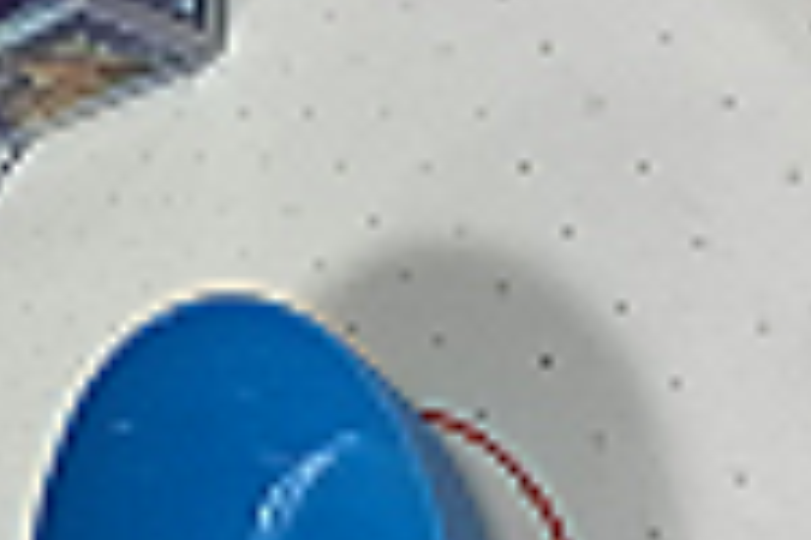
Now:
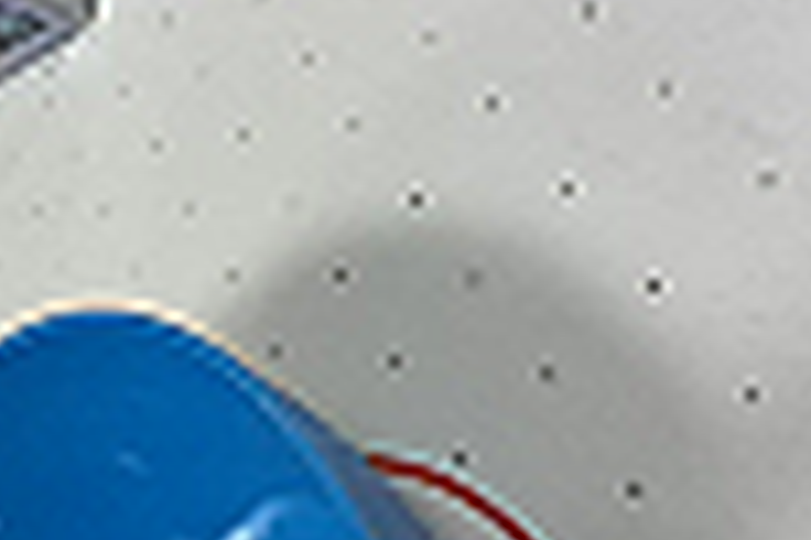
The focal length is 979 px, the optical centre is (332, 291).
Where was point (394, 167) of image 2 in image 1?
[449, 203]
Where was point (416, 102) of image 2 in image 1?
[469, 157]
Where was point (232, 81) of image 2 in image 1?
[331, 121]
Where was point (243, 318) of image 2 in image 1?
[330, 301]
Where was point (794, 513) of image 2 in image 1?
[695, 465]
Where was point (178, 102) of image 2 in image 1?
[287, 131]
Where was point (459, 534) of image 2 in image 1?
[473, 467]
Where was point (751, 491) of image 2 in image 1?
[670, 449]
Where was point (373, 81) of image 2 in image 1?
[438, 136]
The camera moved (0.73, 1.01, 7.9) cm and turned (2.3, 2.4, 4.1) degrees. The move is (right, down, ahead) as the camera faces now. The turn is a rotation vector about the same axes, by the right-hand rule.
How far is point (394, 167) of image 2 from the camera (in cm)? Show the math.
Match in image 1: (449, 203)
Lens distortion: small
Without the rotation = (449, 203) rotated by (-2.3, -2.4, -4.1) degrees = (402, 236)
Parallax in y = 236 - 167 = 69 px
Pixels from centre = 236 - 291 = -55 px
Depth = (focal length * move down - pixels from centre * move ahead) / parallax = (979 * 1.01 - (-55) * 7.9) / 69 = (988.79 - (-434.5)) / 69 = 1423.29 / 69 = 20.6 cm
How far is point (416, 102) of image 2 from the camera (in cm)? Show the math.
Match in image 1: (469, 157)
Lens distortion: small
Without the rotation = (469, 157) rotated by (-2.3, -2.4, -4.1) degrees = (418, 189)
Parallax in y = 189 - 102 = 87 px
Pixels from centre = 189 - 291 = -102 px
Depth = (focal length * move down - pixels from centre * move ahead) / parallax = (979 * 1.01 - (-102) * 7.9) / 87 = (988.79 - (-805.8)) / 87 = 1794.59 / 87 = 20.6 cm
